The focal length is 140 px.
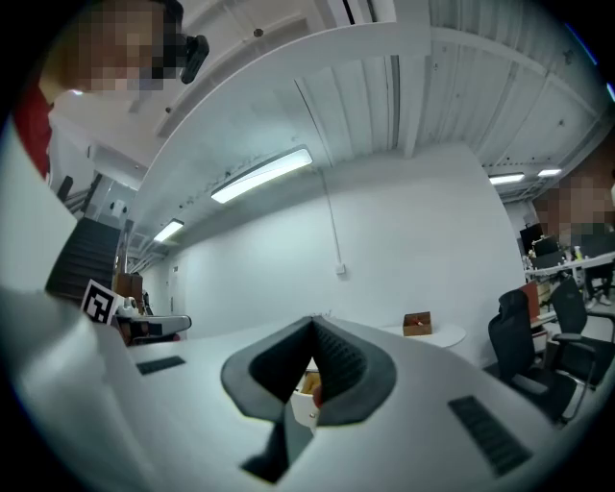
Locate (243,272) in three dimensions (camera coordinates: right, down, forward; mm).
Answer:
(-924, 383, 1858)

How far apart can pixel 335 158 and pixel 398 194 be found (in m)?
0.886

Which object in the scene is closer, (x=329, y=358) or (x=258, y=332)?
(x=329, y=358)

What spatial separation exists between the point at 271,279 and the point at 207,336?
173.4 cm

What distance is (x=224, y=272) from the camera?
6.645 feet

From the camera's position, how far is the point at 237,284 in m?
1.851

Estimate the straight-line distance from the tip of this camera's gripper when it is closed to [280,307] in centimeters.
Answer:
159.3

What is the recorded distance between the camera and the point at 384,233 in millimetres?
1294

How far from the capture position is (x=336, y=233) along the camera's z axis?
4.871 ft

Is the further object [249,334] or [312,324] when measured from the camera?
[249,334]

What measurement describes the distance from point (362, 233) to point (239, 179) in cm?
135.2

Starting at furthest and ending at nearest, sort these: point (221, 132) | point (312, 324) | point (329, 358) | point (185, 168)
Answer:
point (185, 168) > point (221, 132) > point (312, 324) > point (329, 358)

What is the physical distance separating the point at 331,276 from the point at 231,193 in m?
1.431

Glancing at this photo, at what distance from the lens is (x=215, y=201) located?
214.1 cm

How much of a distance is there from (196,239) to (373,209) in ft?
11.167

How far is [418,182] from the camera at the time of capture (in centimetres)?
126.3

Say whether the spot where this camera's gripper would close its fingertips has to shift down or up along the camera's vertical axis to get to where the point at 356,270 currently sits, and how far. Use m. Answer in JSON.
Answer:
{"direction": "down", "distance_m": 0.192}

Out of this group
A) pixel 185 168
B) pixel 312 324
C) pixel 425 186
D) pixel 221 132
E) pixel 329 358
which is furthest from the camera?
pixel 185 168

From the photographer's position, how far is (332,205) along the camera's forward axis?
158.7 centimetres

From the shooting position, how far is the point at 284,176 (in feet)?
6.134

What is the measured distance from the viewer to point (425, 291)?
103.0 cm

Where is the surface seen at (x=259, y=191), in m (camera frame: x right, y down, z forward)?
(-0.796, -0.823, 2.112)

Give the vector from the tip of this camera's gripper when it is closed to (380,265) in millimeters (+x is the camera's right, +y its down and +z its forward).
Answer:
(636, 141, 1136)

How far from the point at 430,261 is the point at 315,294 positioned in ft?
3.700

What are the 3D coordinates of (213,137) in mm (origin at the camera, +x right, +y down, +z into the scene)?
(-1007, -1104, 1129)

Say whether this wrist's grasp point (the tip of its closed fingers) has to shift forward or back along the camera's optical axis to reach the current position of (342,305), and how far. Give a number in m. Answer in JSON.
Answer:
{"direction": "forward", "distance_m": 1.177}

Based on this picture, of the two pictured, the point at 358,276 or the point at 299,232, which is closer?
the point at 358,276
